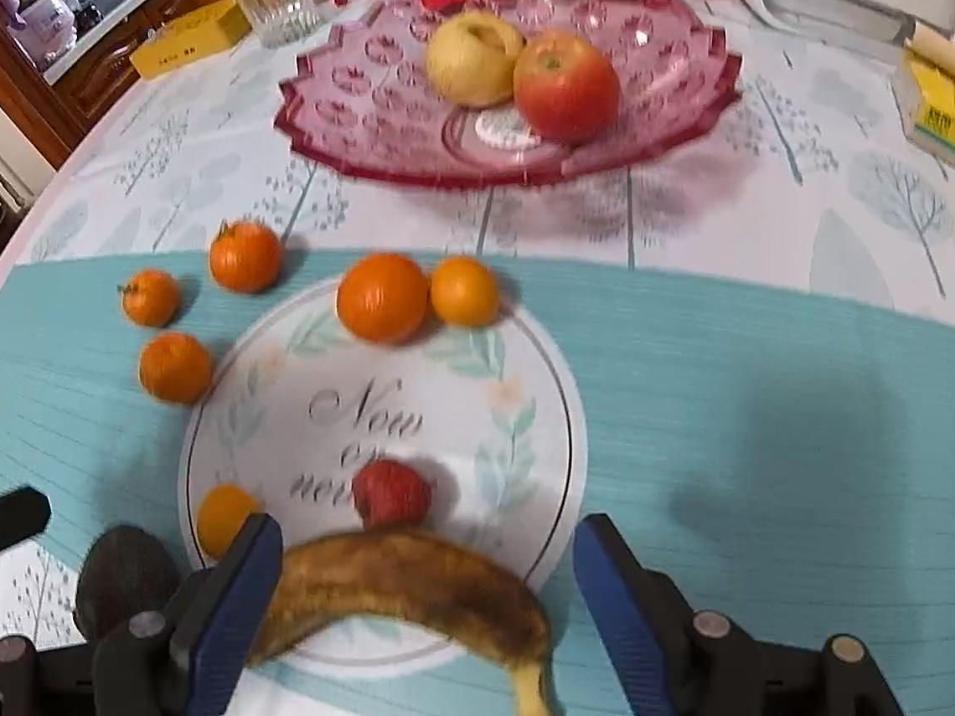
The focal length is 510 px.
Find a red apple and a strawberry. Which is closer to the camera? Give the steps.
Red apple: pixel (567, 86), depth: about 24.7 cm
Strawberry: pixel (390, 491), depth: about 19.2 cm
Depths: 19.2 < 24.7
Closer to the camera: strawberry
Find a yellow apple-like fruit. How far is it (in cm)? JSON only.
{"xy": [474, 48], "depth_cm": 27.0}
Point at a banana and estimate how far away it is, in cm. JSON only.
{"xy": [409, 574], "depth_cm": 16.6}
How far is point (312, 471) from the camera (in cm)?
23.5
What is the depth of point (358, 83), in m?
0.31
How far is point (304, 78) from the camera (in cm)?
28.5
